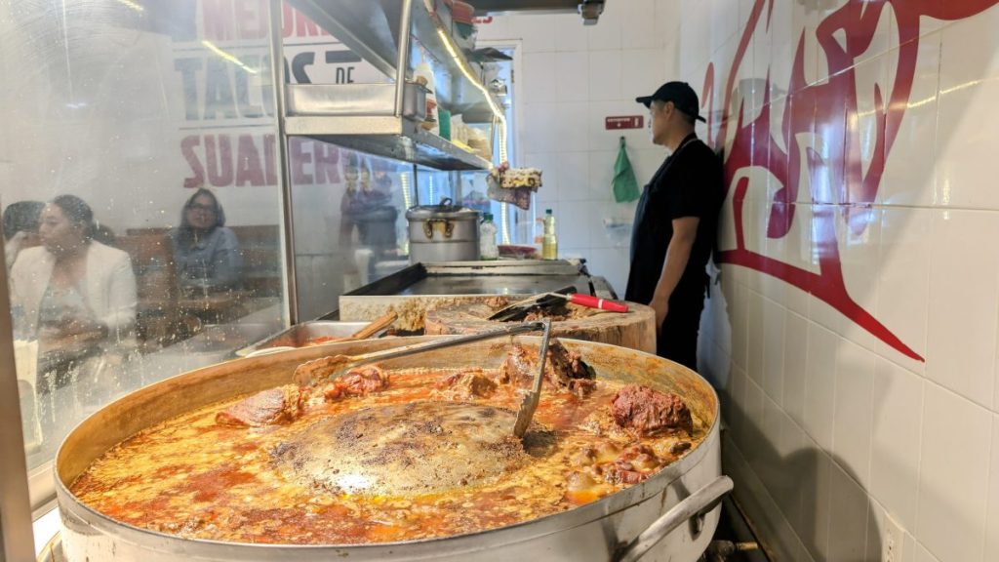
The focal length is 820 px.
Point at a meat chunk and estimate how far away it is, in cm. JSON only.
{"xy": [554, 368], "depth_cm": 137.0}
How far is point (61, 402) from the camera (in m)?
1.24
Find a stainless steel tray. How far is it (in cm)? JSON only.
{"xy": [305, 335], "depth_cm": 191.2}
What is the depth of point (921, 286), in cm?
142.7
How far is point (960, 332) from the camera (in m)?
1.32
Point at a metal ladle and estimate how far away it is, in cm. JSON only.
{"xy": [367, 359], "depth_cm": 131.4}
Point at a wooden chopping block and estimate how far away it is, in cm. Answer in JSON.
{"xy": [575, 328], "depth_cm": 157.0}
